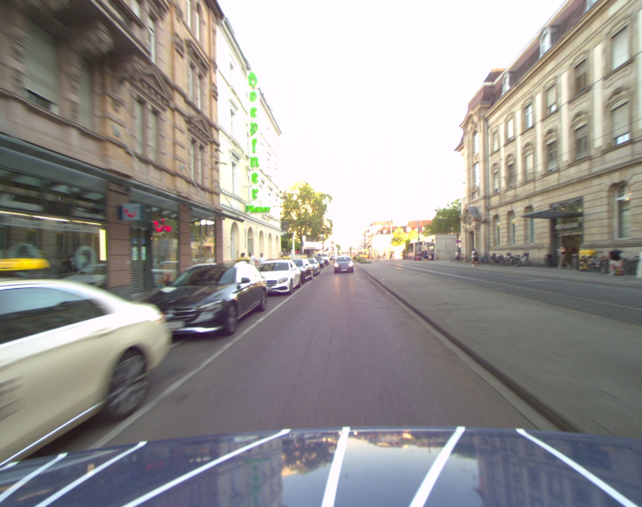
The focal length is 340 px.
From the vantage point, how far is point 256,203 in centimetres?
2881

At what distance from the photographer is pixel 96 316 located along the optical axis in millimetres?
3530

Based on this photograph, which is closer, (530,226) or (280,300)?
(280,300)

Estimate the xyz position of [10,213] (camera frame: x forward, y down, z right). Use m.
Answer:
(7.70, -0.84, -6.48)

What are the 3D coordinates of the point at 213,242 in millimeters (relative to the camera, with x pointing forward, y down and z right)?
(19015, -560, -5752)

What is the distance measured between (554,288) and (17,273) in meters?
16.6

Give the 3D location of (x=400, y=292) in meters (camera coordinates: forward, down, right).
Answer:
(12.53, 1.47, 3.04)

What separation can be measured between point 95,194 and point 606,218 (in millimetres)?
26698

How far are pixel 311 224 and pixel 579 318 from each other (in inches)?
2300

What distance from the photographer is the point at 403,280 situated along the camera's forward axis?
58.0 feet

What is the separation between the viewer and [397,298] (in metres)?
11.3

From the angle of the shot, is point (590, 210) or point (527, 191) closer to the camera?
point (590, 210)

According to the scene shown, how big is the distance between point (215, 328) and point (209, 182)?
14094 mm

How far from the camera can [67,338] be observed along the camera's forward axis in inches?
121

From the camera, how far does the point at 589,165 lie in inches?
859

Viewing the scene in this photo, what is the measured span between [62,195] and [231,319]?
18.7 ft

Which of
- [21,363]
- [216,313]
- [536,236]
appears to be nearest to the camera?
[21,363]

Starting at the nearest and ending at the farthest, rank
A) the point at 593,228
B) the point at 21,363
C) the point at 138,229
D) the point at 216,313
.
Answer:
the point at 21,363, the point at 216,313, the point at 138,229, the point at 593,228

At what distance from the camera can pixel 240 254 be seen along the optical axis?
23.9 metres

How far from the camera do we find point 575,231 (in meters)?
23.9

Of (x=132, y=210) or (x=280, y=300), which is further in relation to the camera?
(x=280, y=300)

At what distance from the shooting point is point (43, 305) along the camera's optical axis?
304cm

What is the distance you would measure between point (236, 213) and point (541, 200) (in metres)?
24.9
